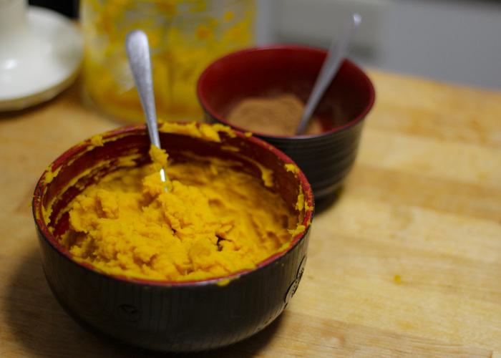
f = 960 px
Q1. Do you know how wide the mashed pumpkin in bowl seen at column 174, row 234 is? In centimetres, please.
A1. Approx. 12.7 cm

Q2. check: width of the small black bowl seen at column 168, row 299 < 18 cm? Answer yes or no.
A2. Yes

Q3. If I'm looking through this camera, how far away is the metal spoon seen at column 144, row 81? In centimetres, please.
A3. Approx. 50.0 cm

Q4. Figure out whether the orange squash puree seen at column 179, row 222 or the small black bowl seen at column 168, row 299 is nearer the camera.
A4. The small black bowl

